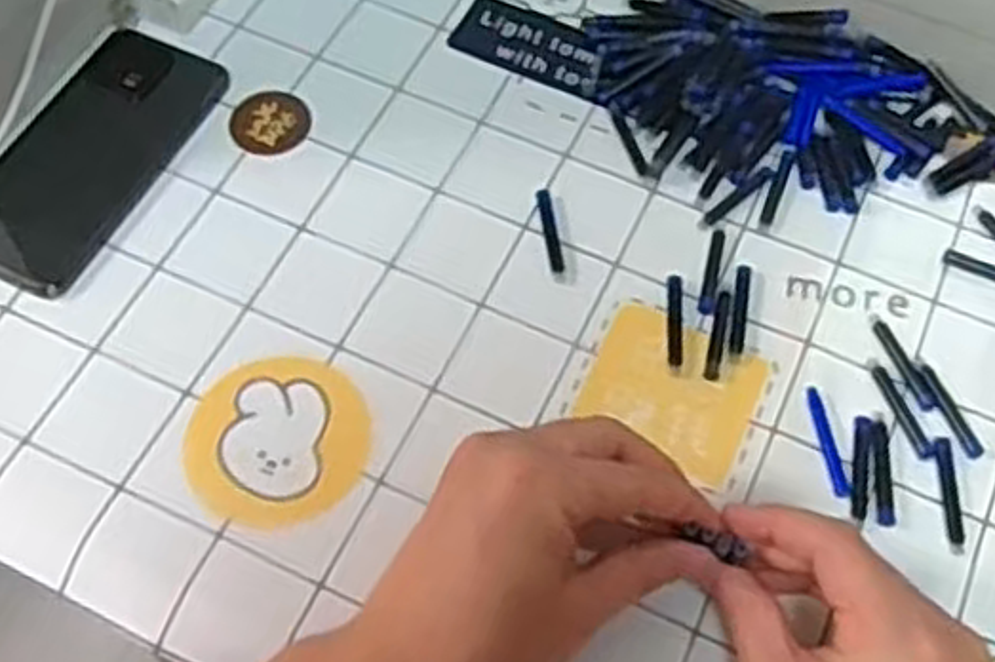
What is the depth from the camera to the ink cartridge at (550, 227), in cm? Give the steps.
Edges: (540, 188), (561, 278)
Physical span across the line of sight: about 4.4 cm
Span in the image = sqrt((561 - 540)^2 + (278 - 188)^2) = 92 px
Focal length: about 1240 px
Distance = focal length * physical span / span in the image = 1240 * 4.4 / 92 = 59.3 cm
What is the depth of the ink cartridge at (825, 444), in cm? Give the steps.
Edges: (808, 386), (847, 502)
Physical span across the line of sight: about 5.4 cm
Span in the image = sqrt((847 - 808)^2 + (502 - 386)^2) = 122 px
Distance = focal length * physical span / span in the image = 1240 * 5.4 / 122 = 54.9 cm
